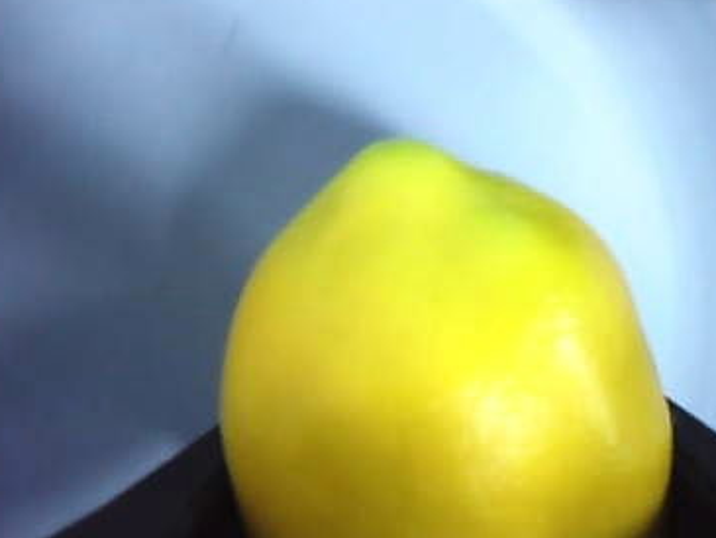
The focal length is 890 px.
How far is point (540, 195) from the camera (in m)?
0.111
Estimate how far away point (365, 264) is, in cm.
9.7
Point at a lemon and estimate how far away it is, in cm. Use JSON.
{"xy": [446, 415], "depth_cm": 8.9}
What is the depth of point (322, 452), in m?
0.092
